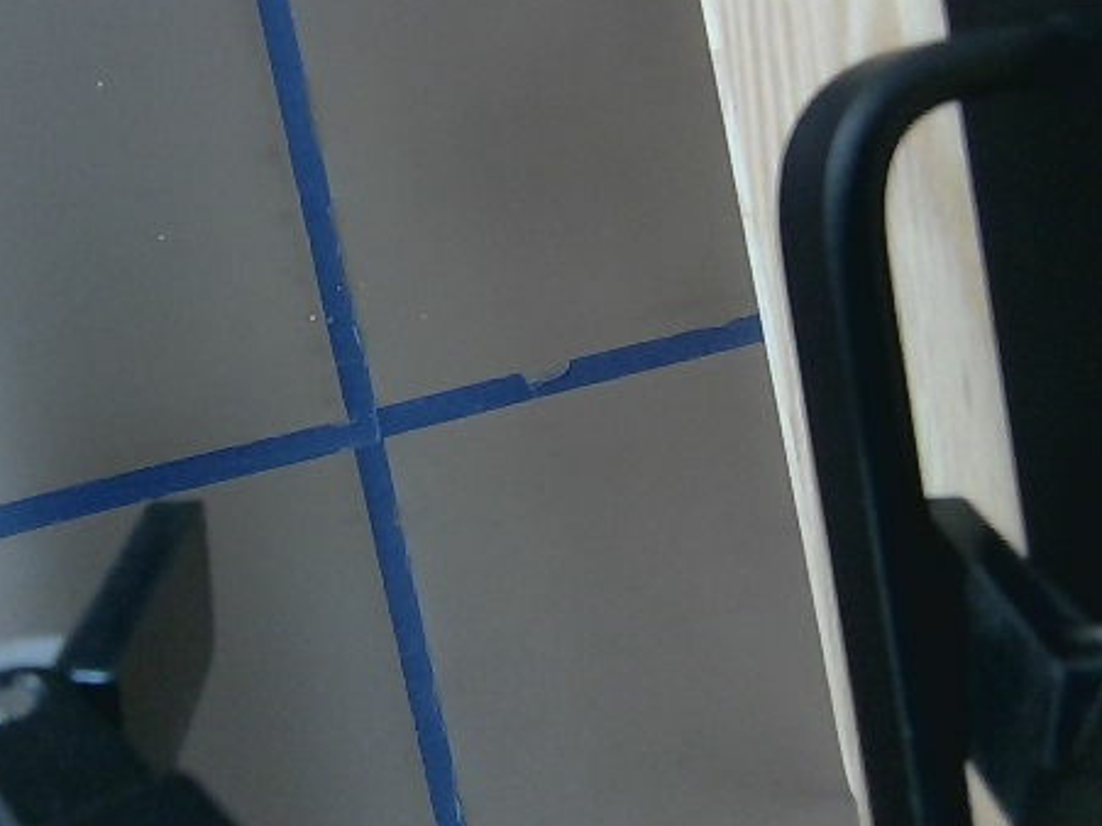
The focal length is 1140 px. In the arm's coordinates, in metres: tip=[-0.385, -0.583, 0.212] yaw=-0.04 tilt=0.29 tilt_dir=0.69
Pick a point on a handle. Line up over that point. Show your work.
Handle: pixel (839, 411)
Going straight down, the gripper lands at: (379, 372)
Gap right in the picture ≈ 0.025 m
Gap up in the picture ≈ 0.020 m (measured parallel to the ground, though from here the point appears below the landing spot)
Picture right, in the arm's axes = (cos(yaw), sin(yaw)) = (cos(-0.04), sin(-0.04)) = (0.999, -0.040)
Picture up, in the arm's axes = (-sin(yaw), cos(yaw)) = (0.040, 0.999)
Move = gap right × picture right + gap up × picture up = 0.025 × (0.999, -0.040) + 0.020 × (0.040, 0.999) = (0.026, 0.019) m
New position = tip + move = (-0.385, -0.583) + (0.026, 0.019) = (-0.359, -0.564) m
Distance to move = √(0.026² + 0.019²) = 0.032 m
Lined up to begin with (within 0.02 m)? 0.032 ≥ 0.02, so no
